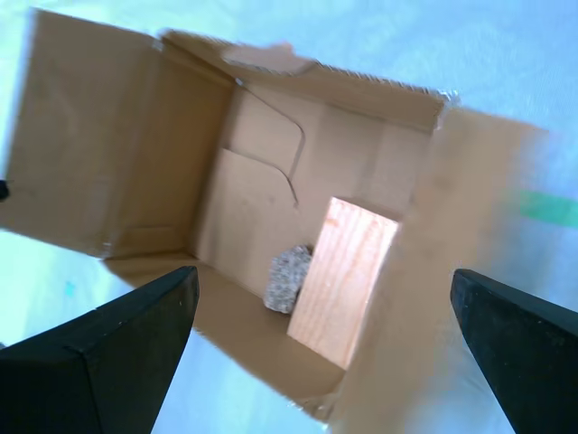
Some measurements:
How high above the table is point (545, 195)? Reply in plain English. Its height is 0.0 cm.
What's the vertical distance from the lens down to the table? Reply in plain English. The camera is at 30.4 cm.
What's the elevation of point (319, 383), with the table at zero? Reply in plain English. Its height is 7.5 cm.
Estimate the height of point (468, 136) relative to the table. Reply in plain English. Its height is 13.8 cm.
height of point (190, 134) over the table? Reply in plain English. It's 4.6 cm up.
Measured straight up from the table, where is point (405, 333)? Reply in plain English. Its height is 14.7 cm.
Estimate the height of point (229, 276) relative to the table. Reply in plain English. Its height is 0.0 cm.
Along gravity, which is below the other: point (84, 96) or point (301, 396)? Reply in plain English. It's point (301, 396).
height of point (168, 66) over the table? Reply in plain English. Its height is 9.3 cm.
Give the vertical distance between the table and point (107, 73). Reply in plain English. Its height is 13.6 cm.
